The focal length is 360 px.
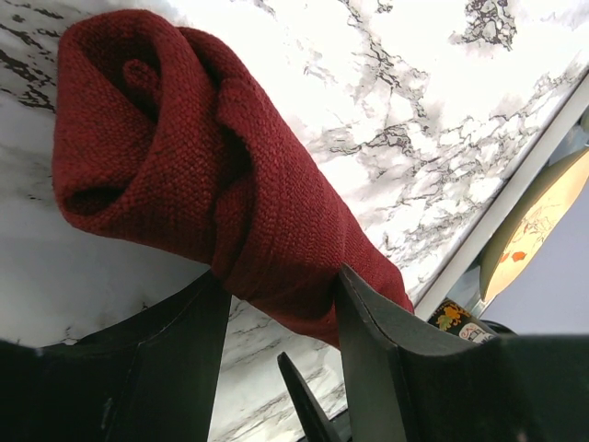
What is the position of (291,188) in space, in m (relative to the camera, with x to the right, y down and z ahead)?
(-0.002, -0.010, 0.102)

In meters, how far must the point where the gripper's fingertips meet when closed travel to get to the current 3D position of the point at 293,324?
0.02

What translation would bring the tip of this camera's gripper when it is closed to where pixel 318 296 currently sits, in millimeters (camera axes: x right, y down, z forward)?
(15, 8, -12)

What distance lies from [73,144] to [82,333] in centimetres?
7.7

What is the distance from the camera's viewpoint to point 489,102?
232 mm

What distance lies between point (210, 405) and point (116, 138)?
85 mm

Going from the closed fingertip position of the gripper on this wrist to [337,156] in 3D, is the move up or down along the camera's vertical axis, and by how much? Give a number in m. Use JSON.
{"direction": "up", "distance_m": 0.049}

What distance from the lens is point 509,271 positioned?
483 mm

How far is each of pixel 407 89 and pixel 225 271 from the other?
12.3 cm

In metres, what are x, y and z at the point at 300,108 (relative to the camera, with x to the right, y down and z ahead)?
(0.001, -0.043, 0.132)

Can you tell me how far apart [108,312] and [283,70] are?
0.10 m

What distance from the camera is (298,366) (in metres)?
0.26

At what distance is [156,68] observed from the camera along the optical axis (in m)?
0.08

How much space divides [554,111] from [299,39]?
1.064 feet

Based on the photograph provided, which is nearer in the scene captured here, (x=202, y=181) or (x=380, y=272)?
(x=202, y=181)

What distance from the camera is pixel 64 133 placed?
7.5 centimetres

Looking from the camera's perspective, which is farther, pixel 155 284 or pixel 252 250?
pixel 155 284

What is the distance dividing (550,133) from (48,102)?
1.298 feet

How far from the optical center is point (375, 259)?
17.5 cm

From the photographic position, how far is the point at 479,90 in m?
0.21

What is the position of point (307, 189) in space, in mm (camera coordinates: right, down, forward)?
(3, -11, 110)

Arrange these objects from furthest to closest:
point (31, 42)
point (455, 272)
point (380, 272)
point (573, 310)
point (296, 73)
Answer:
point (573, 310) > point (455, 272) > point (380, 272) > point (296, 73) > point (31, 42)

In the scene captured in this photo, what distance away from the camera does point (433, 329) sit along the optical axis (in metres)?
0.08

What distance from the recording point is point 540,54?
245 millimetres

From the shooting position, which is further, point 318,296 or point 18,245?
point 318,296

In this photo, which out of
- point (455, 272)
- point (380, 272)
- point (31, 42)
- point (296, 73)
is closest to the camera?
point (31, 42)

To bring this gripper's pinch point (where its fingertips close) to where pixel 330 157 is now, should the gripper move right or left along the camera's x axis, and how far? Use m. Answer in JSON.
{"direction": "right", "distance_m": 0.021}
